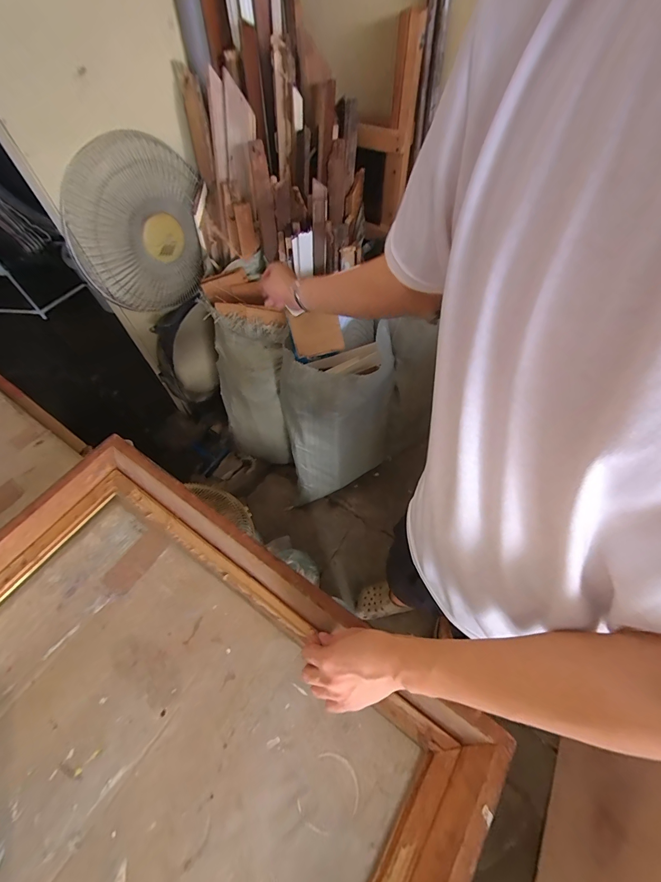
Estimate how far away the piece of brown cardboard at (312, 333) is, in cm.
91.9
